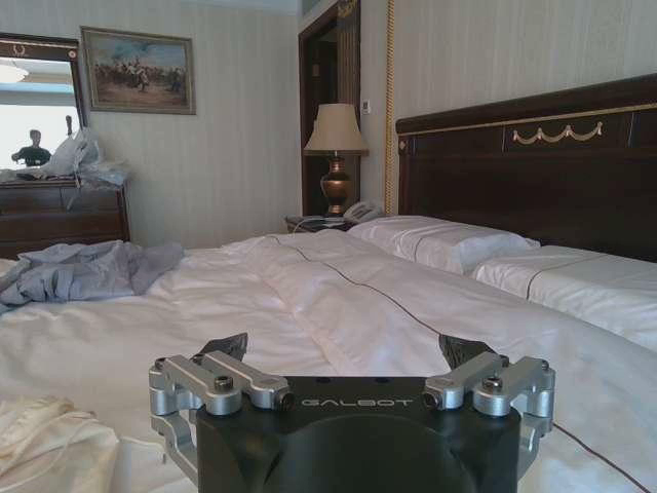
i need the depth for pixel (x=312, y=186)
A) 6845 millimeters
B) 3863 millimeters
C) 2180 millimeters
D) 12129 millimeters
B)
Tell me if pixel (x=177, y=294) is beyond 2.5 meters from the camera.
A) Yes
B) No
B)
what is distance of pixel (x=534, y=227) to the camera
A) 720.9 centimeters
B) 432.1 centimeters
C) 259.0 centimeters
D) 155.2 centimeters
D)
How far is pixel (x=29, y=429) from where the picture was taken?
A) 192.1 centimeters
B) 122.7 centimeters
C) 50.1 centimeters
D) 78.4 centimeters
C)
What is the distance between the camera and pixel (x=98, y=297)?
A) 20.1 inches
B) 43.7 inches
B)
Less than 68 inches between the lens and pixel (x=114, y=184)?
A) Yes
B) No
B)
